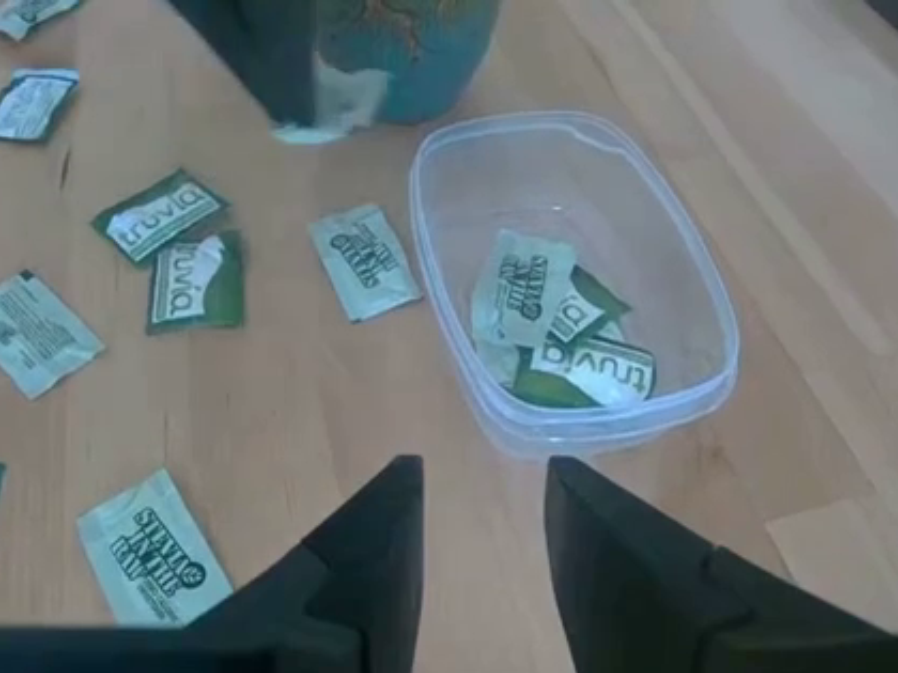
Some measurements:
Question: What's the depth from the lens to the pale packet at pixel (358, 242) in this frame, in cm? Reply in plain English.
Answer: The pale packet at pixel (358, 242) is at a depth of 30.6 centimetres.

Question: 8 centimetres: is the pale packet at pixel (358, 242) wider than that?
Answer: no

